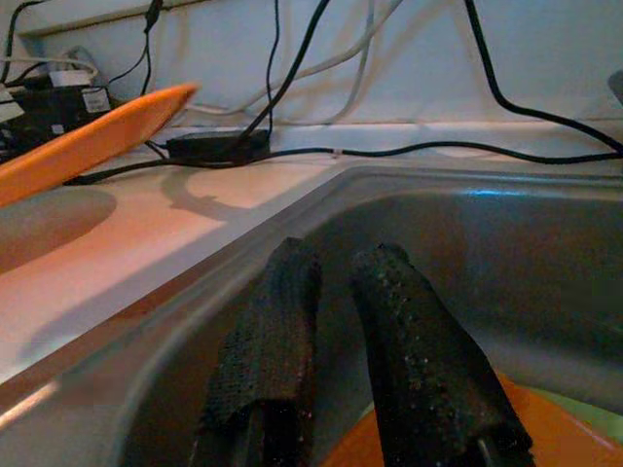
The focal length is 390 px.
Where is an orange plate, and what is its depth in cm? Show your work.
Location: (127, 126)
Edge pixels: (88, 124), (105, 159)
Apparent span = sqrt((105 - 88)^2 + (159 - 124)^2) = 39 px
True span: about 2.0 cm
Distance = focal length * true span / apparent span = 390 * 2.0 / 39 = 20.0 cm
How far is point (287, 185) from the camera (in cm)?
39.8
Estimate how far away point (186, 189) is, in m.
0.417
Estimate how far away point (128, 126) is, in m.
0.200
